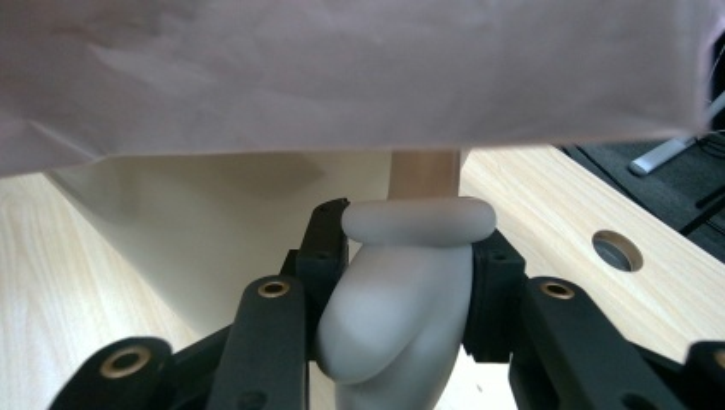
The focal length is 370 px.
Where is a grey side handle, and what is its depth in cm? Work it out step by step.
Pixel: (402, 289)
Edge pixels: (335, 288), (465, 316)
Apparent size = sqrt((465 - 335)**2 + (316 - 288)**2) = 133 px
True size ~ 3.0 cm
Distance = focal length * true size / apparent size = 370 * 3.0 / 133 = 8.3 cm
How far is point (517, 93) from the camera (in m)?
0.07
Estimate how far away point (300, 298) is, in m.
0.07
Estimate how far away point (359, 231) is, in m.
0.09
